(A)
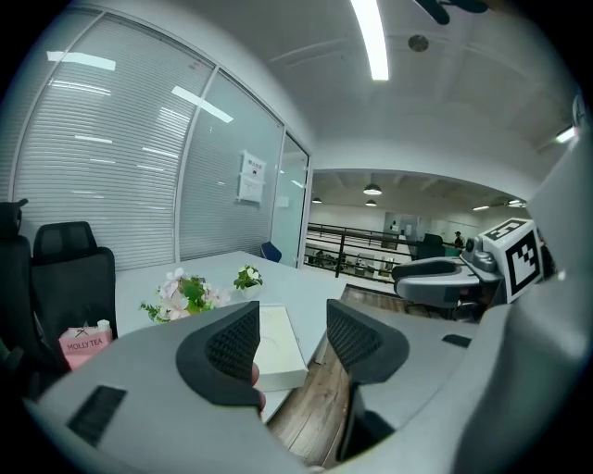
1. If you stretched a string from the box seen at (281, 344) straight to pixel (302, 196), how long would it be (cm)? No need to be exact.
245 cm
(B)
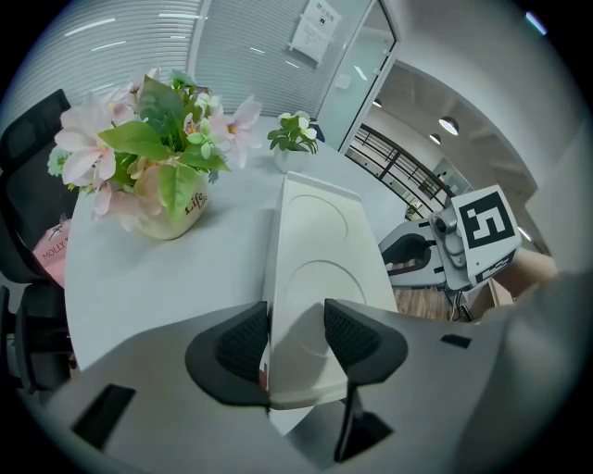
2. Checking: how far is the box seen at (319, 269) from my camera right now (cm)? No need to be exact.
12 cm
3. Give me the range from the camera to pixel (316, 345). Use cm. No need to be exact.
10 cm
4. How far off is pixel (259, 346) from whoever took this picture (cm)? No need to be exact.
8 cm
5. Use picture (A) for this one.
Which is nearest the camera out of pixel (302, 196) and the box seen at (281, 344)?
The box seen at (281, 344)
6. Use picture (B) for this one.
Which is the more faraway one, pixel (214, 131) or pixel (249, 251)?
Pixel (249, 251)
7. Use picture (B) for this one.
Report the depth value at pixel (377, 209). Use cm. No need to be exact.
40 cm
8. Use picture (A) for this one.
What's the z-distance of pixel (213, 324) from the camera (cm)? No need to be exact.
6 cm
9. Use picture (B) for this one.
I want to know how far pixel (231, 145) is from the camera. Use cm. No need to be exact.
11 cm
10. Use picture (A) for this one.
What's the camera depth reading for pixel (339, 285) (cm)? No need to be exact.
79 cm
